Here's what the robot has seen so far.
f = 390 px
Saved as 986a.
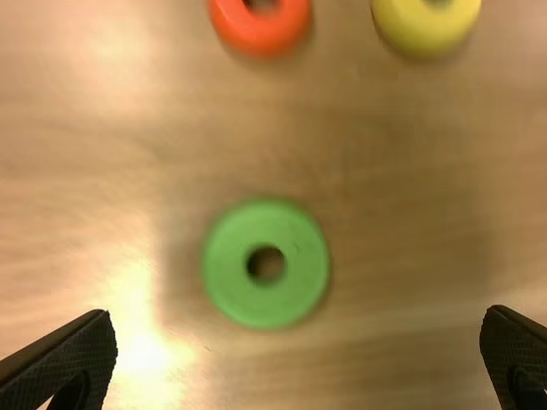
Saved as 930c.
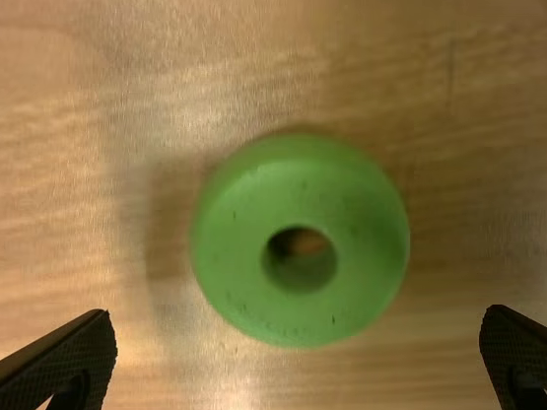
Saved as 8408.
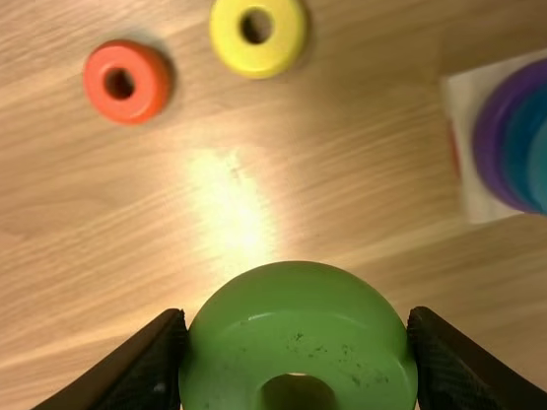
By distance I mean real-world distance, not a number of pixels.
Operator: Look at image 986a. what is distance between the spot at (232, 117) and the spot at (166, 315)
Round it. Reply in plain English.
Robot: 0.09 meters
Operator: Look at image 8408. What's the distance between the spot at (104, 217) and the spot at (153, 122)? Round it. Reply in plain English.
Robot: Straight line: 0.07 meters.
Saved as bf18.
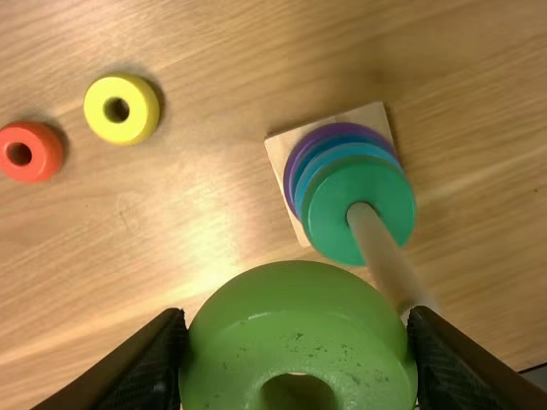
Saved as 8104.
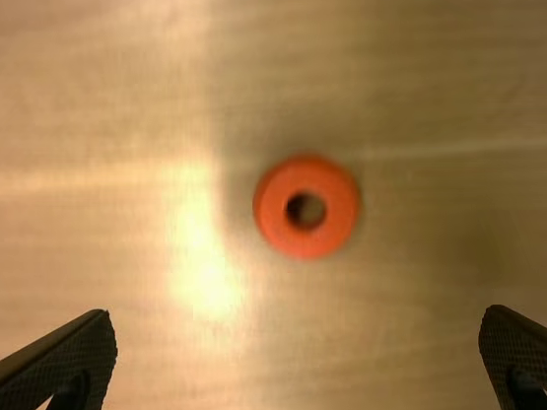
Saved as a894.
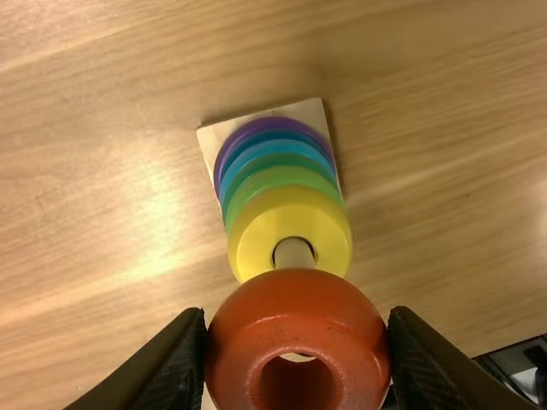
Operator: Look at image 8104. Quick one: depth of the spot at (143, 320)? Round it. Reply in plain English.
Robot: Roughly 0.19 meters.
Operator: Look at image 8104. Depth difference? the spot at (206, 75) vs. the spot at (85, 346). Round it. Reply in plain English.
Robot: It's 0.08 meters farther away.
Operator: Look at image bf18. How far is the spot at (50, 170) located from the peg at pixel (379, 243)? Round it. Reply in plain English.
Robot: About 0.24 meters apart.
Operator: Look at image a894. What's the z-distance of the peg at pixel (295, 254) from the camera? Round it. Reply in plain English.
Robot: About 0.14 meters from the camera.
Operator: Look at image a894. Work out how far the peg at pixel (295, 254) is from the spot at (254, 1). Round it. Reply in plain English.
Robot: Approximately 0.18 meters.
